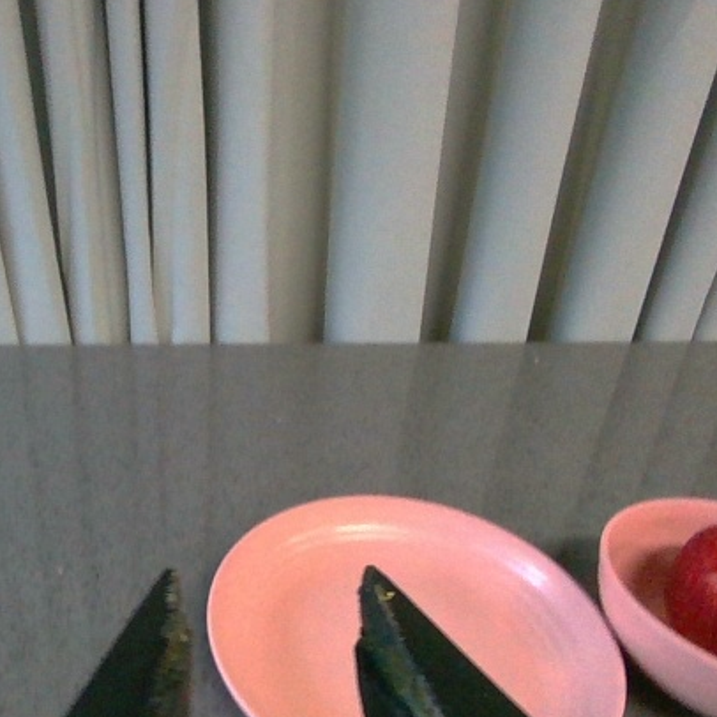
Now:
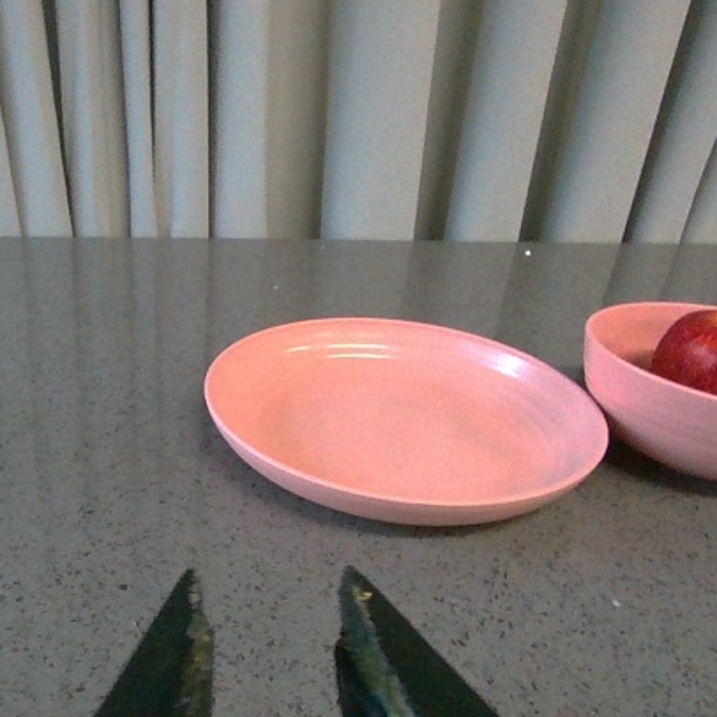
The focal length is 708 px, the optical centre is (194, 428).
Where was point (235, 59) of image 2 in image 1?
[234, 174]
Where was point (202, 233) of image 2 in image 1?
[203, 338]
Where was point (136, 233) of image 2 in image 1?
[136, 340]
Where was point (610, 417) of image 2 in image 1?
[626, 654]
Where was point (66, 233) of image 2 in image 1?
[64, 341]
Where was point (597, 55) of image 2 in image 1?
[607, 162]
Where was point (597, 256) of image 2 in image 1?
[606, 364]
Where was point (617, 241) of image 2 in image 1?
[627, 340]
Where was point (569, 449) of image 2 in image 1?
[586, 691]
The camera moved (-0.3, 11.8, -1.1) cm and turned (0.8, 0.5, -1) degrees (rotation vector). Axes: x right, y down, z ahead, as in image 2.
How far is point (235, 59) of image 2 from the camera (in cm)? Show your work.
In image 1: (234, 174)
Lens distortion: small
With the camera's turn undone = (234, 174) rotated by (-0.8, -0.5, 1) degrees = (232, 186)
Disparity in y = 186 - 59 = 127 px
Pixels from centre = 186 - 428 = -242 px
Depth = (focal length * move down - pixels from centre * move ahead) / disparity = (708 * 11.8 - (-242) * (-1.1)) / 127 = (8354.4 - 266.2) / 127 = 8088.2 / 127 = 63.7 cm
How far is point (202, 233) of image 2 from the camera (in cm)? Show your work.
In image 1: (203, 338)
Lens distortion: small
With the camera's turn undone = (203, 338) rotated by (-0.8, -0.5, 1) degrees = (198, 348)
Disparity in y = 348 - 233 = 115 px
Pixels from centre = 348 - 428 = -80 px
Depth = (focal length * move down - pixels from centre * move ahead) / disparity = (708 * 11.8 - (-80) * (-1.1)) / 115 = (8354.4 - 88) / 115 = 8266.4 / 115 = 71.9 cm
